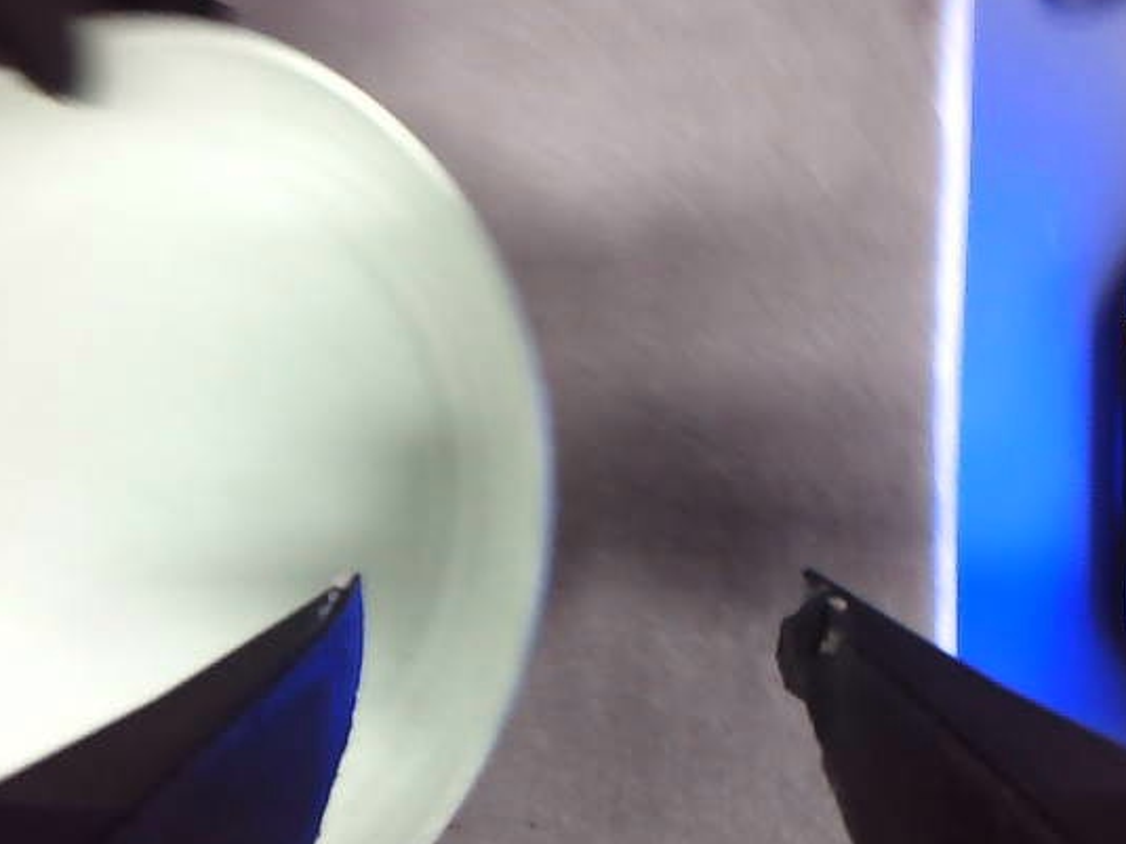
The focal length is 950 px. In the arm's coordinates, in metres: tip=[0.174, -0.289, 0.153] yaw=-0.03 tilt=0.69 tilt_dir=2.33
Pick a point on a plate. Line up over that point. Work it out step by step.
Plate: pixel (165, 432)
Where the gripper would land: (842, 562)
Gap right in the picture: about -0.136 m
Gap up in the picture: about 0.033 m
Picture right, in the arm's axes = (cos(yaw), sin(yaw)) = (cos(-0.03), sin(-0.03)) = (1.000, -0.030)
Picture up, in the arm's axes = (-sin(yaw), cos(yaw)) = (0.030, 1.000)
Move = gap right * picture right + gap up * picture up = -0.136 * (1.000, -0.030) + 0.033 * (0.030, 1.000) = (-0.135, 0.037) m
Goal = tip + move = (0.174, -0.289) + (-0.135, 0.037) = (0.039, -0.252) m
Length of the move = sqrt((-0.135)^2 + 0.037^2) = 0.140 m
Lined up before the move (within 0.02 m)? 0.140 >= 0.02, so no
